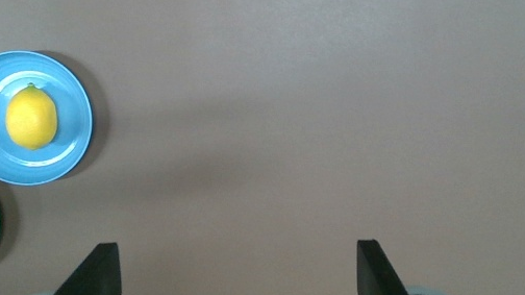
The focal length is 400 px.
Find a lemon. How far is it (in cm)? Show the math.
Position in the image: (31, 116)
Edges: (15, 95), (47, 142)
Size in pixels = √((47 − 15)² + (142 − 95)²) = 57 px
Physical size ≈ 7.7 cm
Distance from the camera = focal length × physical size / size in pixels = 400 × 7.7 / 57 = 54.0 cm
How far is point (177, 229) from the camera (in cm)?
62.6
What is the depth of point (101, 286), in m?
0.13
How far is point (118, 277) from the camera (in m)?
0.15
